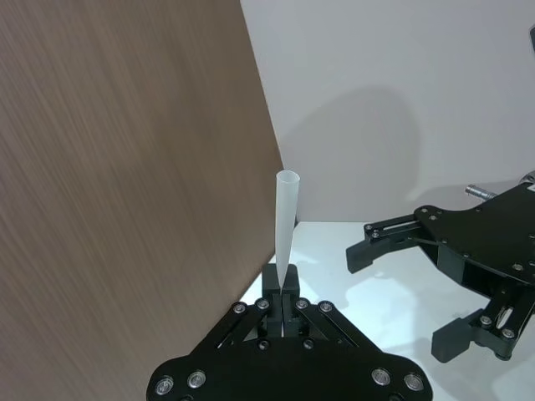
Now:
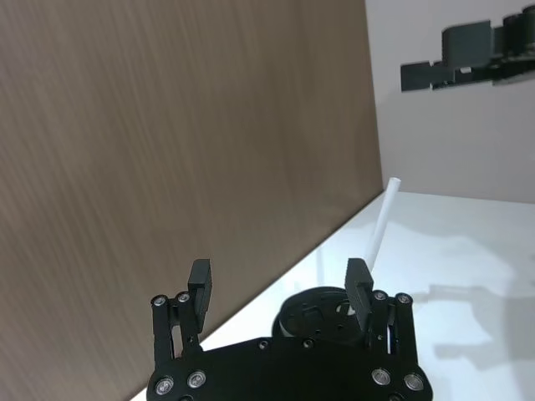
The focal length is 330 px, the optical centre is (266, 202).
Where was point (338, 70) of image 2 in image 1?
[234, 121]
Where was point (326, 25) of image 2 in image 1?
[216, 80]
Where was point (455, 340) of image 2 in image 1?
hidden
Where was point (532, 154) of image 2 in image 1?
[416, 182]
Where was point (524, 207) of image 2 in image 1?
hidden
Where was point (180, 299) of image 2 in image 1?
on the gripper
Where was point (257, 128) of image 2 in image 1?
[157, 200]
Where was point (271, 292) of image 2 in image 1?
hidden
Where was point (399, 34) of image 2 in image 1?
[288, 80]
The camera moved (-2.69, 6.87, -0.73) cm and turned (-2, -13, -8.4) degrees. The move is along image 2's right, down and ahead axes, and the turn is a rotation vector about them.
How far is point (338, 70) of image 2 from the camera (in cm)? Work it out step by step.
Same point in image 1: (234, 121)
Lens distortion: small
With the camera's turn undone = (234, 121) rotated by (2, 13, 8.4) degrees = (322, 110)
Disparity in y = 110 − 70 = 40 px
Pixels from centre = 110 − 202 = -92 px
Depth = (focal length × move down − pixels from centre × move ahead) ÷ disparity = (330 × 6.87 − (-92) × (-0.73)) ÷ 40 = (2267.1 − 67.16) ÷ 40 = 2199.94 ÷ 40 = 55.0 cm
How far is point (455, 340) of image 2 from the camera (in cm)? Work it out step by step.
Same point in image 1: hidden, so can't triangulate
Depth by eye ≈ 33.2 cm
